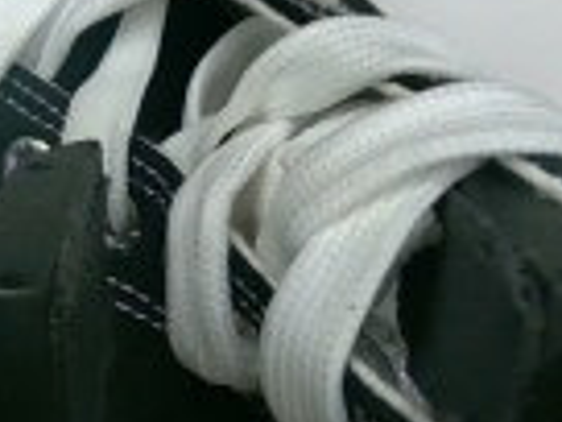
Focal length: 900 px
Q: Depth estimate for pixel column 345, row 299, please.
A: 3.9 in.
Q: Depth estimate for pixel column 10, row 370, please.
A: 3.1 in.
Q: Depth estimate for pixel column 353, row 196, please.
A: 4.0 in.
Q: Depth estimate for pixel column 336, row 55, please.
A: 5.0 in.
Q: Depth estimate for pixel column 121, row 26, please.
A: 5.4 in.
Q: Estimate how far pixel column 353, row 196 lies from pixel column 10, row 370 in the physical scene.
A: 1.7 in.
